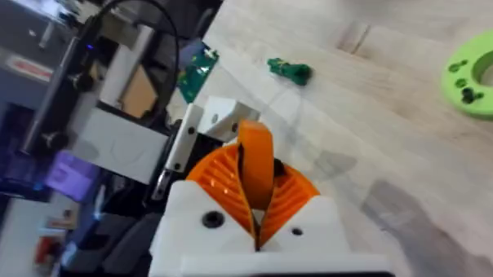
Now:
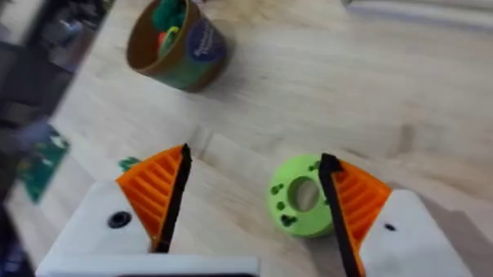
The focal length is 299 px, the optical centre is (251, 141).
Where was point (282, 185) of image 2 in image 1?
[465, 61]
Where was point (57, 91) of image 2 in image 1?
[201, 26]
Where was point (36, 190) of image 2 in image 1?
[190, 94]
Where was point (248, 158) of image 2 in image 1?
[416, 45]
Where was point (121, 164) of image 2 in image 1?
[269, 62]
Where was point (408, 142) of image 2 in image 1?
out of view
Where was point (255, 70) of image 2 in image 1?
out of view
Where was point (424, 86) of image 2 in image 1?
out of view
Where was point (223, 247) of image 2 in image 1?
[373, 133]
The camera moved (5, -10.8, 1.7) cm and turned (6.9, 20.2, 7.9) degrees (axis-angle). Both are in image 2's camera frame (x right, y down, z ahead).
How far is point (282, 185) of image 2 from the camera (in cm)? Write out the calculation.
In image 1: (465, 61)
Lens distortion: small
With the camera's turn undone = (465, 61) rotated by (-6.9, -20.2, -7.9) degrees = (322, 91)
Disparity in y = 91 − 185 = -94 px
Pixels from centre = 91 − 141 = -50 px
Depth = (focal length × move down − pixels from centre × move ahead) ÷ disparity = (299 × (-10.8) − (-50) × 1.7) ÷ (-94) = (-3229.2 − (-85)) ÷ (-94) = -3144.2 ÷ (-94) = 33.4 cm
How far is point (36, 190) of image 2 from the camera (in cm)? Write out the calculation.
In image 1: (190, 94)
Lens distortion: small
With the camera's turn undone = (190, 94) rotated by (-6.9, -20.2, -7.9) degrees = (63, 144)
Disparity in y = 144 − 190 = -46 px
Pixels from centre = 144 − 141 = 3 px
Depth = (focal length × move down − pixels from centre × move ahead) ÷ disparity = (299 × (-10.8) − 3 × 1.7) ÷ (-46) = (-3229.2 − 5.1) ÷ (-46) = -3234.3 ÷ (-46) = 70.3 cm
